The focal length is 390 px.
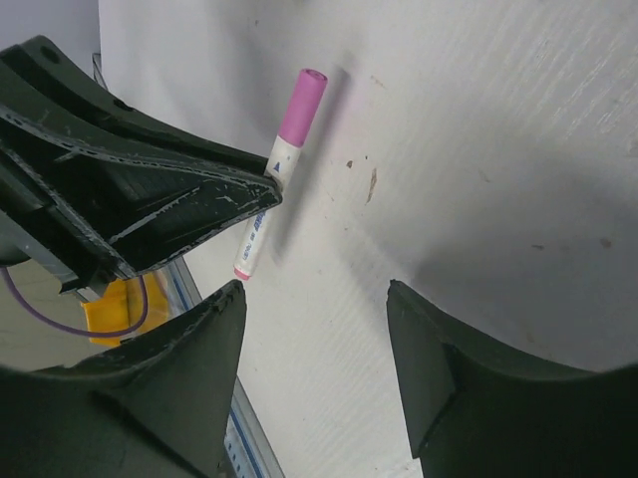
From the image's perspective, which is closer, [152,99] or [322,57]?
[322,57]

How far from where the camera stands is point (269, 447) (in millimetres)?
301

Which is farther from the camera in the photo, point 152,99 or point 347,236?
point 152,99

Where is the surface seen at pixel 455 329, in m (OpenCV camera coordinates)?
(0.033, 0.021, 0.095)

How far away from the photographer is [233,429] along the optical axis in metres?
0.359

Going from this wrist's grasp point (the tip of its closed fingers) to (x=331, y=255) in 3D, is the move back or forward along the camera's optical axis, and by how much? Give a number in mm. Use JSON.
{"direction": "forward", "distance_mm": 45}

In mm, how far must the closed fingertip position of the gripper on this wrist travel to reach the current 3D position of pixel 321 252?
53

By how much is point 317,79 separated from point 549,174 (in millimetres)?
93

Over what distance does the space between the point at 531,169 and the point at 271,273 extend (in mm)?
173

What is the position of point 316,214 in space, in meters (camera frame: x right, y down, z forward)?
(-0.002, -0.014, 0.199)

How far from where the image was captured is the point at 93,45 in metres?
0.666

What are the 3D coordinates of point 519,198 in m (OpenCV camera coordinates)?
(0.059, -0.013, 0.113)

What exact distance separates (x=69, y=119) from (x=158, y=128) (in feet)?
0.118

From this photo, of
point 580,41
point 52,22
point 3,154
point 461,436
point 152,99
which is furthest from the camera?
point 52,22

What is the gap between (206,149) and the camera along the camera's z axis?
0.593ft

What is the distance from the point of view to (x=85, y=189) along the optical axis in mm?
165

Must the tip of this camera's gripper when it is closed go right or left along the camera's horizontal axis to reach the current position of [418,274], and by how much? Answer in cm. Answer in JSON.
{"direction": "right", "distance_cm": 3.9}

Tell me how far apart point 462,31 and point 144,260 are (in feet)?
0.532

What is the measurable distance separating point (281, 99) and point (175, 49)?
0.599 ft

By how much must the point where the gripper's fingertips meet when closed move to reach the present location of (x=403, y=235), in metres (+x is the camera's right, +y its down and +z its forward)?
(0.034, -0.020, 0.004)

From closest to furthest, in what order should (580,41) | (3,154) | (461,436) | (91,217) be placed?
(461,436), (580,41), (3,154), (91,217)

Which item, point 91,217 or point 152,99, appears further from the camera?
point 152,99

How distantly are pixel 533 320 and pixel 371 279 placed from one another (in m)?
0.071

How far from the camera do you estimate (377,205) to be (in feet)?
0.531

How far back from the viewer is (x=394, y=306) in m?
0.133

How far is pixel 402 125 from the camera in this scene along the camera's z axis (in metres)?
0.145

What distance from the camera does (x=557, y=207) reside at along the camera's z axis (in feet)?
0.346
